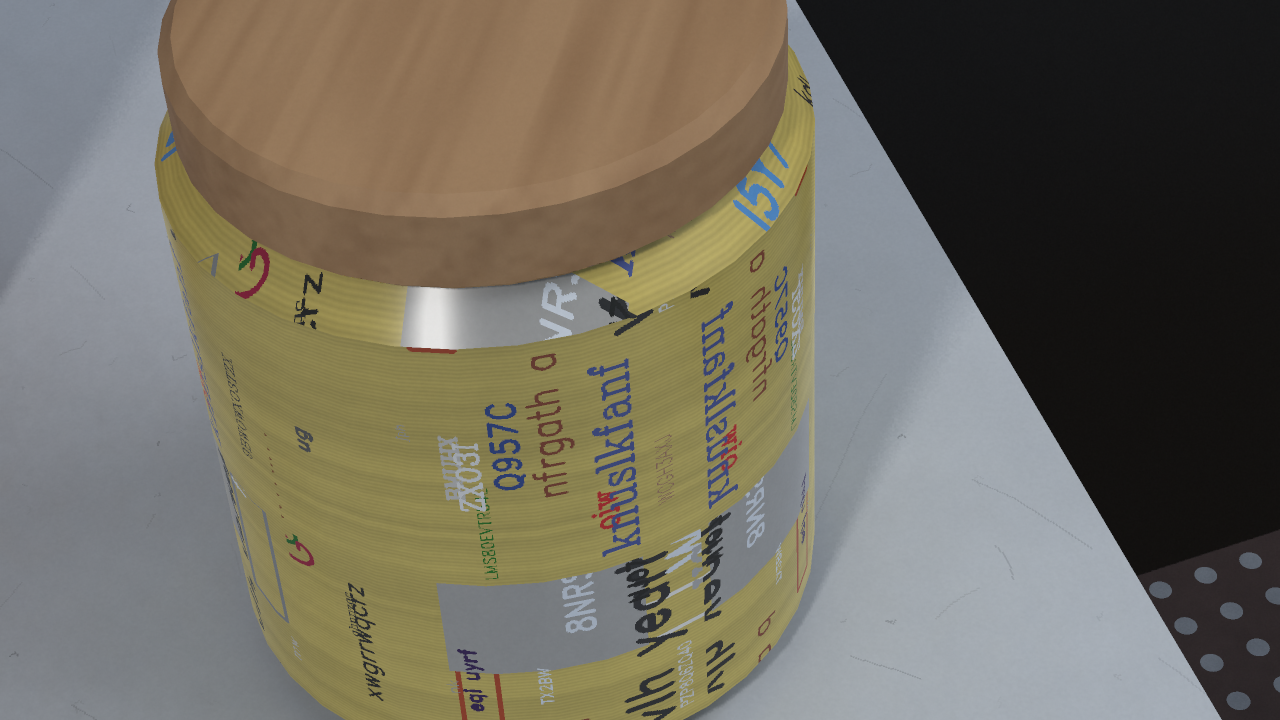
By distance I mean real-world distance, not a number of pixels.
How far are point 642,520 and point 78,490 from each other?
0.123 meters

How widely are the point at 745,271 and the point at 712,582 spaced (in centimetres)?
5.3

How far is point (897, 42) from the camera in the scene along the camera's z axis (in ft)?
3.504

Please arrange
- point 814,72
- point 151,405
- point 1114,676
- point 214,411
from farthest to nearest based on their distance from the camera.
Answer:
point 814,72 > point 151,405 > point 1114,676 > point 214,411

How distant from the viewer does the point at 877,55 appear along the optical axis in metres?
1.069

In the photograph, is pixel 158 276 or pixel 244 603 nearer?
pixel 244 603

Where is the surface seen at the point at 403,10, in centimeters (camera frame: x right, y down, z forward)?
(-3.1, -4.5, 32.7)

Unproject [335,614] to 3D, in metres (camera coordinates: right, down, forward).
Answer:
(-0.043, 0.036, 0.354)

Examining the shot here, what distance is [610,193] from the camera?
0.303 meters

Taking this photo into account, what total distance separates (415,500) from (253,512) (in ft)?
0.118

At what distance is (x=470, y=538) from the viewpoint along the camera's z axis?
333 mm

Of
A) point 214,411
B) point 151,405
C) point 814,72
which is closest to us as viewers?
point 214,411

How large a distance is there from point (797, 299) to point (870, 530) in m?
0.073

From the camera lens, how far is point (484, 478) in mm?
325

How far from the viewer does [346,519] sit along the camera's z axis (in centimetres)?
33.7

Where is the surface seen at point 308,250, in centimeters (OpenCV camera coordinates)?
(-4.1, -1.3, 31.0)

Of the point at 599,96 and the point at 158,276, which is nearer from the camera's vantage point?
the point at 599,96

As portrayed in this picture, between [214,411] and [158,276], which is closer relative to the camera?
[214,411]

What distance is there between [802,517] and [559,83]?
0.090m

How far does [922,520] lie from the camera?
15.92 inches

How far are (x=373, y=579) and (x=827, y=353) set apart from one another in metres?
0.117

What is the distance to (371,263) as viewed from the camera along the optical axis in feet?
1.007

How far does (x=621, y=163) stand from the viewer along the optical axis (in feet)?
0.994
